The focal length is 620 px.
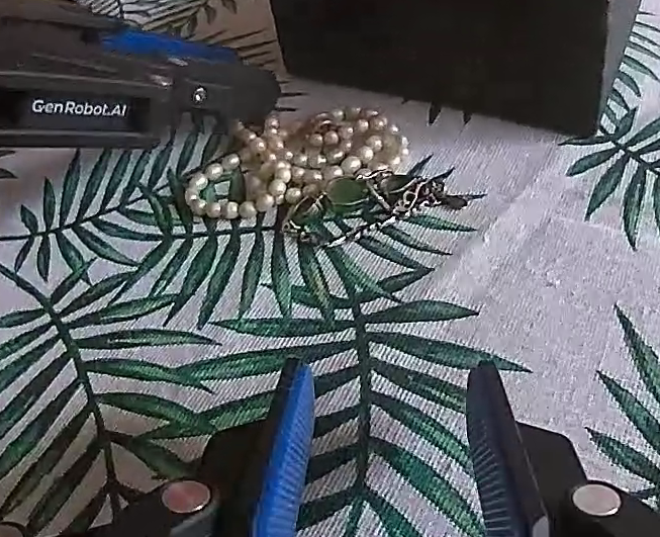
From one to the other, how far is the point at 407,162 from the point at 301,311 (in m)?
0.07

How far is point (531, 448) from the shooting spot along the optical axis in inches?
3.47

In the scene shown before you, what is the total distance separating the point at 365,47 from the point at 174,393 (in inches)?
5.39

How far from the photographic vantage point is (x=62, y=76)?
13.1 centimetres

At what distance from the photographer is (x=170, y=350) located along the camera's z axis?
6.45 inches

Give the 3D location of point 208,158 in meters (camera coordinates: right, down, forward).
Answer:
(-0.044, -0.039, 0.218)

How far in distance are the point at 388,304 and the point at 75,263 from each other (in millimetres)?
104

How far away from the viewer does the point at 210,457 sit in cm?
9.2

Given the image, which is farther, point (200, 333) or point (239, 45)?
point (239, 45)

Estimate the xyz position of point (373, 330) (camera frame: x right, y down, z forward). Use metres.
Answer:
(0.011, 0.016, 0.157)

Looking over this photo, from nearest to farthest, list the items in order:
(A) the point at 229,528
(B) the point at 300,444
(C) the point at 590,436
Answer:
(A) the point at 229,528, (B) the point at 300,444, (C) the point at 590,436

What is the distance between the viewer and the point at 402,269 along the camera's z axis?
16.9 centimetres

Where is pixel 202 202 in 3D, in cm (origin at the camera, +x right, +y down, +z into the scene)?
(-4.1, -2.1, 19.6)

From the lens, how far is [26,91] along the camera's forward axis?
126mm

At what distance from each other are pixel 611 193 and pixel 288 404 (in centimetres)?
12.4

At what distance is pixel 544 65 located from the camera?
0.18m

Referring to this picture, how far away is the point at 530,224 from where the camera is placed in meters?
0.17

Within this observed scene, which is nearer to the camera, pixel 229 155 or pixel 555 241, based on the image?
pixel 555 241

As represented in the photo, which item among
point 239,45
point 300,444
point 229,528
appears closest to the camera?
point 229,528

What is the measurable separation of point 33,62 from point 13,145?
0.02 m

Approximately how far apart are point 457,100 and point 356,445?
0.13 metres

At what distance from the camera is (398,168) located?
0.647 feet

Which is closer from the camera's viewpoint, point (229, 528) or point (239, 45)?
point (229, 528)
